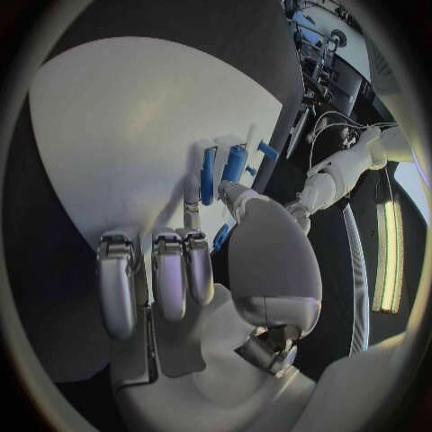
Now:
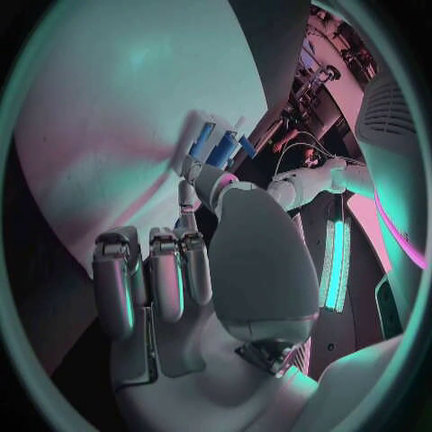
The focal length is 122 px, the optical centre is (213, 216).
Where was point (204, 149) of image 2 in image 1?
[216, 170]
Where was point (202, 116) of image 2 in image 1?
[202, 144]
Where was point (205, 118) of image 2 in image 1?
[205, 145]
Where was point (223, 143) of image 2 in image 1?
[232, 159]
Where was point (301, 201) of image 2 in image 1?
[344, 190]
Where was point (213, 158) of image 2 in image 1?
[227, 176]
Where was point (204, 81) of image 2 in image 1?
[193, 115]
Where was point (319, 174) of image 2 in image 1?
[355, 153]
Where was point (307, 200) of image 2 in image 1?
[349, 187]
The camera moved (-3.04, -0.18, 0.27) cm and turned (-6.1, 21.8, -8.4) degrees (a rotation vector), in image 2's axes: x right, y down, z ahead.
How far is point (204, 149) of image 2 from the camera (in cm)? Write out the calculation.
In image 1: (216, 170)
Lens distortion: too large to triangulate
Depth by eye: about 12.2 cm
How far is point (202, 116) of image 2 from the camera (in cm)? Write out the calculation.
In image 1: (202, 144)
Lens distortion: too large to triangulate
Depth by eye: about 8.9 cm
